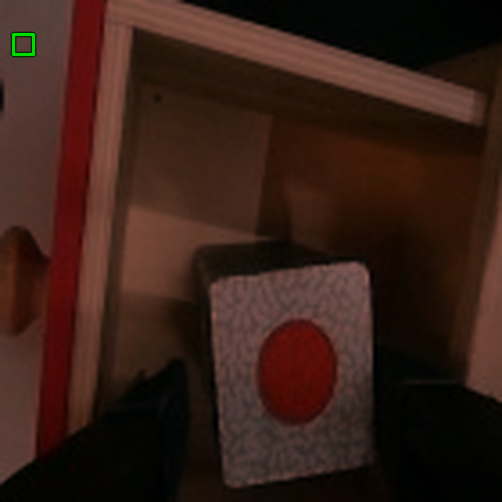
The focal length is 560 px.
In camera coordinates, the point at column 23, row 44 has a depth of 21 cm.
